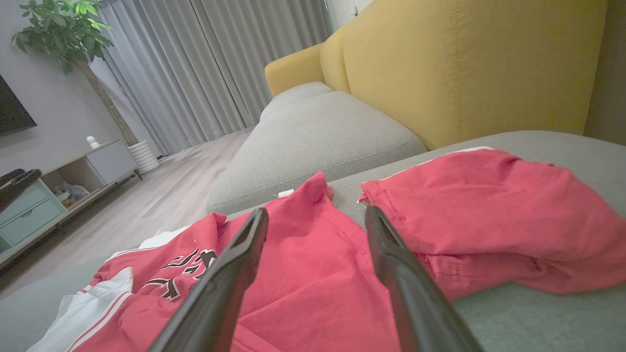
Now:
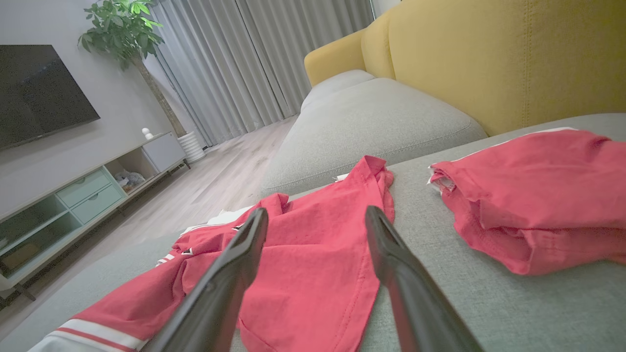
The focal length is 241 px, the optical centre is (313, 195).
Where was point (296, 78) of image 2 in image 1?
[257, 88]
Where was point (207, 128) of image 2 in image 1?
[162, 137]
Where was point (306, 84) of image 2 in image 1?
[267, 94]
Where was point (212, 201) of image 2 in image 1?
[164, 215]
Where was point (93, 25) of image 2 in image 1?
[30, 24]
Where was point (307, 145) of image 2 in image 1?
[257, 158]
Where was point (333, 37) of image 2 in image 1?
[293, 48]
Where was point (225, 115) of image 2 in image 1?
[182, 122]
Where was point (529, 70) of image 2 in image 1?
[459, 89]
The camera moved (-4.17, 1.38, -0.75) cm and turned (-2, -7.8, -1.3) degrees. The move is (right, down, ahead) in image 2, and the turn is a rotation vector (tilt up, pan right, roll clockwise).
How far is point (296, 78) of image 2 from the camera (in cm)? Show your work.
Match in image 1: (257, 88)
Lens distortion: small
Without the rotation = (257, 88) rotated by (2, 7.8, 1.3) degrees = (293, 79)
Shift in x = 293 - 296 = -3 px, too small to triangulate
Estimated depth ≈ 331.9 cm
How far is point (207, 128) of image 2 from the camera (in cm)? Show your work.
Match in image 1: (162, 137)
Lens distortion: small
Without the rotation = (162, 137) rotated by (2, 7.8, 1.3) degrees = (205, 130)
Shift in x = 205 - 207 = -2 px, too small to triangulate
Estimated depth ≈ 375.5 cm
